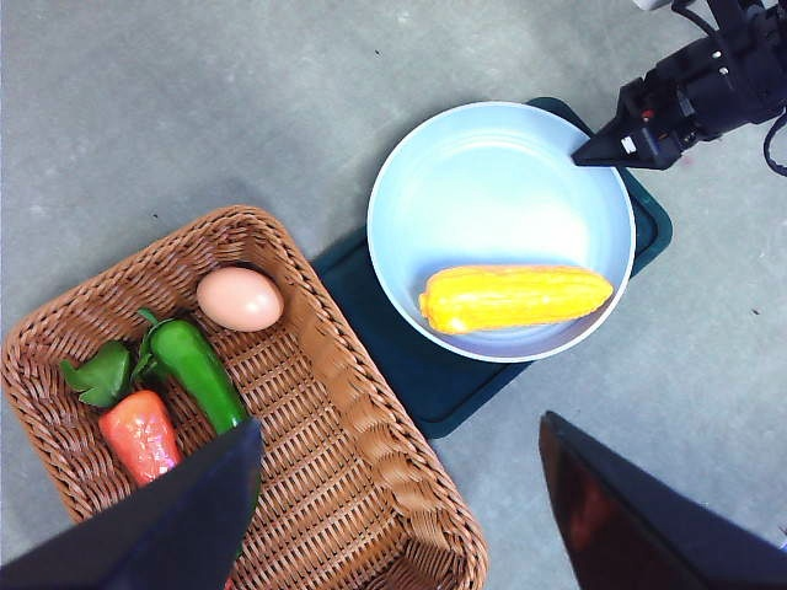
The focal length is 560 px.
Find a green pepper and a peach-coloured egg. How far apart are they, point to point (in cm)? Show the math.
Green pepper: pixel (203, 375), depth ≈ 37.4 cm
Peach-coloured egg: pixel (240, 299), depth ≈ 37.9 cm
Offset across the image ≈ 5.6 cm
Depth offset = 37.9 - 37.4 = 0.5 cm
Straight-line distance = √(offset across the image² + depth offset²) = √(5.6² + 0.5²) = 5.6 cm
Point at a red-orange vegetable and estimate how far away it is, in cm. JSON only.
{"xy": [142, 435], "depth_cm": 35.8}
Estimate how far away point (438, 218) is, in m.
0.45
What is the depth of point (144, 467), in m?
0.36
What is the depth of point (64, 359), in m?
0.37
